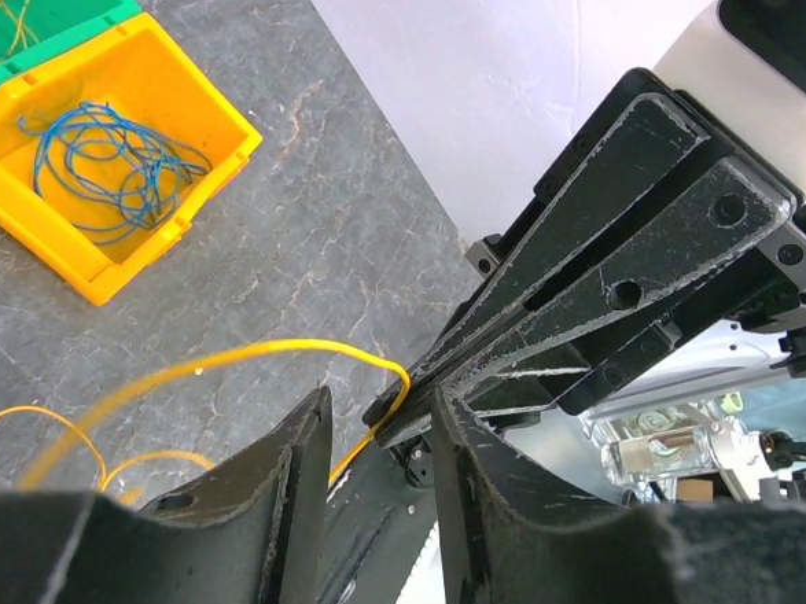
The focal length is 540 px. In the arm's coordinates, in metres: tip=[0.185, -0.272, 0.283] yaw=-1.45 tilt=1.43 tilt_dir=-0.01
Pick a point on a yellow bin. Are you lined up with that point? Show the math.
Yellow bin: pixel (133, 67)
Where the gripper would land if lowered vertically: (76, 525)
Error right in the image: about -0.058 m (measured in the arm's xy plane; from this camera angle, the point appears right of the landing spot)
Error up in the image: about 0.322 m
Image right, in the arm's axes = (cos(yaw), sin(yaw)) = (cos(-1.45), sin(-1.45)) = (0.121, -0.993)
Image up, in the arm's axes = (-sin(yaw), cos(yaw)) = (0.993, 0.121)
Move = error right * image right + error up * image up = -0.058 * (0.121, -0.993) + 0.322 * (0.993, 0.121) = (0.313, 0.097) m
New position = tip + move = (0.185, -0.272) + (0.313, 0.097) = (0.498, -0.175) m
Length of the move = sqrt(0.313^2 + 0.097^2) = 0.328 m
Lined up (within 0.02 m)? 0.328 >= 0.02, so no
